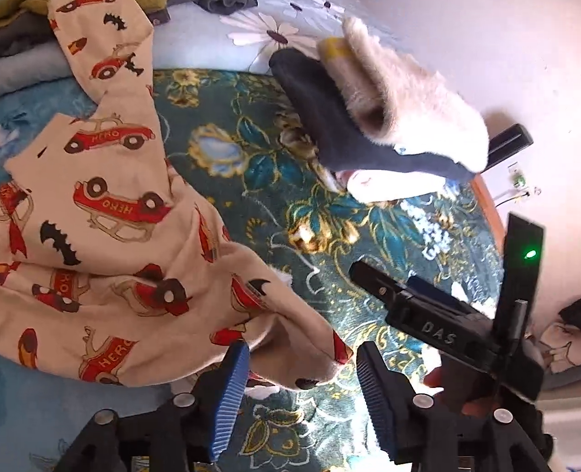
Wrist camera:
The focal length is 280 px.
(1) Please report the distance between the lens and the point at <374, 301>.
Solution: 33.9 cm
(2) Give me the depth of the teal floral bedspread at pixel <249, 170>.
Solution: 33.3 cm
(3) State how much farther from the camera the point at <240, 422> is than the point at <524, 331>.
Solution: 9.3 cm
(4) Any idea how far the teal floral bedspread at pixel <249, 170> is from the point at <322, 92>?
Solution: 13.2 cm
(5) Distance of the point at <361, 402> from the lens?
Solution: 27.8 cm
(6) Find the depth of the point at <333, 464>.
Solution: 23.0 cm
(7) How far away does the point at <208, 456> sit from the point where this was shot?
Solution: 5.7 cm
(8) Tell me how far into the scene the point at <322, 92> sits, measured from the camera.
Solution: 31.2 cm
